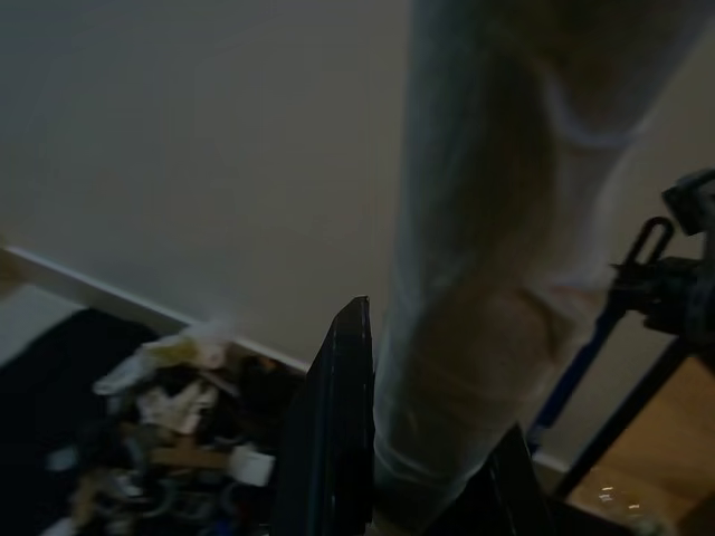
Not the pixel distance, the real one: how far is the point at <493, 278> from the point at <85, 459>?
About 104.7 cm.
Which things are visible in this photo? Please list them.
A pale, pinkish-white piece of fabric, dark gripper fingers, a pile of mixed items on the floor, a plain wall with a baseboard, and a dark stand-like object are visible.
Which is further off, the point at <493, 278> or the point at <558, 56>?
The point at <493, 278> is further away.
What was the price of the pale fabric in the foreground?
The photo cannot show its price.
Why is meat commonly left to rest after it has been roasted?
Resting allows the juices to redistribute, so that less liquid is lost when the meat is carved.
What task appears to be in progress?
Handling a piece of pale fabric, apparently.
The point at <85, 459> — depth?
It's roughly 88.8 cm from the lens.
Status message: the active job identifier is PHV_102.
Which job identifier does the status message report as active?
The active job identifier is PHV_102.
